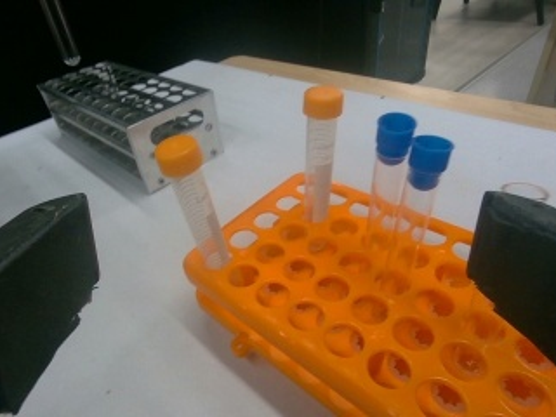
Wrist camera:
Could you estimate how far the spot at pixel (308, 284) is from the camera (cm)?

20.5

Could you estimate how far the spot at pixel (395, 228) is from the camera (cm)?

18.4

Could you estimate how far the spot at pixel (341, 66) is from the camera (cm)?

160.7

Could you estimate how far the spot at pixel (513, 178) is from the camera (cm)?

33.9

